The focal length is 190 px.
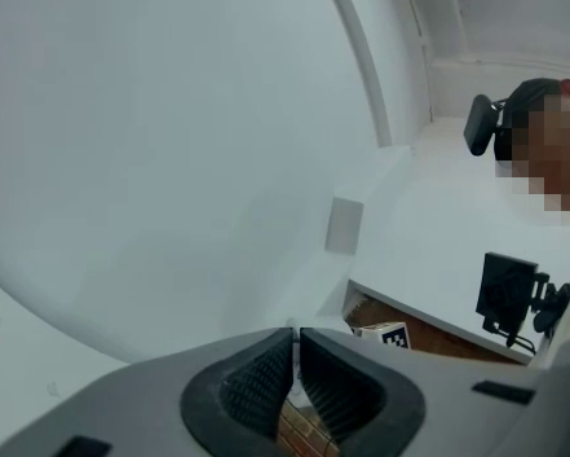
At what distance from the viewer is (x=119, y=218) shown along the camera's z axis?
35.6cm

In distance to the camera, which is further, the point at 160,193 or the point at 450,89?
the point at 450,89

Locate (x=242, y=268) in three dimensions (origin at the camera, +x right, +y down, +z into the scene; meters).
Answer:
(-0.131, 0.123, 0.585)

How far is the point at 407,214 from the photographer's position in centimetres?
81.3

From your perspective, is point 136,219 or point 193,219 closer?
point 136,219

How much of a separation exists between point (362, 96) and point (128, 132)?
34.29 inches

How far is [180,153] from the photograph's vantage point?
0.405 m

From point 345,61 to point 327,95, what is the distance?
210 millimetres

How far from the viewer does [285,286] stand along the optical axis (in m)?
0.713

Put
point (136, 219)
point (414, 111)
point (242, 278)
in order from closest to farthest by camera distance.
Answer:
point (136, 219) → point (242, 278) → point (414, 111)

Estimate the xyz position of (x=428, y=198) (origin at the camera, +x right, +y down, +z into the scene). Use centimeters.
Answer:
(69.2, -14.7, 80.0)

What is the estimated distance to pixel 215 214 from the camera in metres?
0.494

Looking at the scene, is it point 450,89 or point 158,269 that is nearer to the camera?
point 158,269

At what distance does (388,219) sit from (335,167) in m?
0.361

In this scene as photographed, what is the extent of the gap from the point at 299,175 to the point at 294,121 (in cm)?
17.6

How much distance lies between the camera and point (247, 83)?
45.1 cm

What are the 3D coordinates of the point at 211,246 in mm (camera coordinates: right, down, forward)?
(-198, 48, 507)

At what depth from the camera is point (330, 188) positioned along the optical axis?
29.21 inches

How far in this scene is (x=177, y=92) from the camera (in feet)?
1.186

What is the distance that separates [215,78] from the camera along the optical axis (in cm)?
39.9

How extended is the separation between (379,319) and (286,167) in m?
0.739

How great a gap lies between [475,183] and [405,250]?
20.82 inches

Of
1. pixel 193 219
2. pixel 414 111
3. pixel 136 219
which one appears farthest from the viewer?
pixel 414 111
